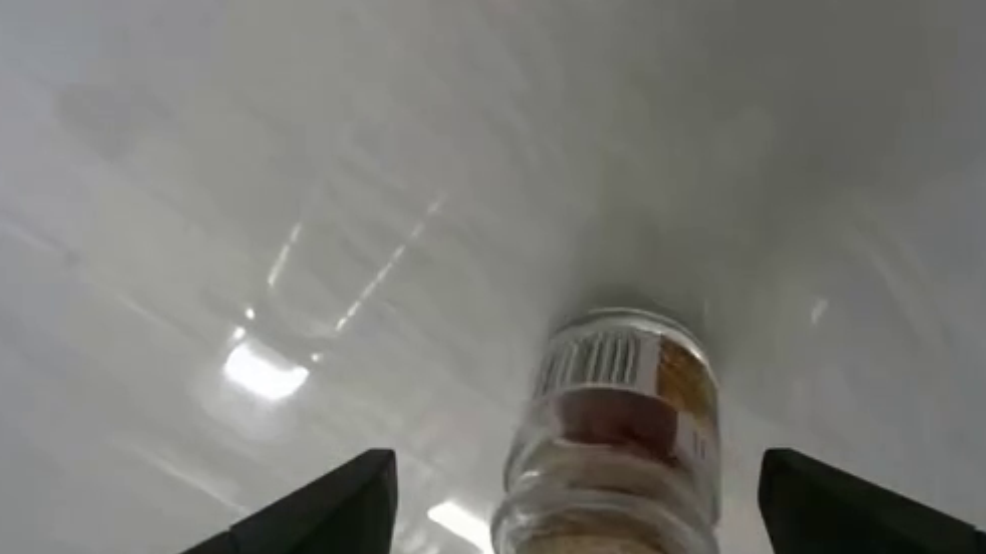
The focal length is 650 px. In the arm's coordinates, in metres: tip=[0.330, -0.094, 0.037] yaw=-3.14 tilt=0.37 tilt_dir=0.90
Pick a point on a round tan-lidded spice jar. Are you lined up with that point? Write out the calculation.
Round tan-lidded spice jar: at (607, 476)
Going straight down, the gripper lands at: (582, 475)
Gap right in the image ≈ 0.004 m
Gap up in the image ≈ 0.002 m
Image right, in the arm's axes = (cos(yaw), sin(yaw)) = (cos(-3.14), sin(-3.14)) = (-1.000, -0.002)
Image up, in the arm's axes = (-sin(yaw), cos(yaw)) = (0.002, -1.000)
Move = gap right × image right + gap up × image up = 0.004 × (-1.000, -0.002) + 0.002 × (0.002, -1.000) = (-0.004, -0.002) m
Target = tip + move = (0.330, -0.094) + (-0.004, -0.002) = (0.326, -0.096) m
Length of the move = √((-0.004)² + (-0.002)²) = 0.004 m
Lined up (within 0.02 m)? 0.004 < 0.02, so yes
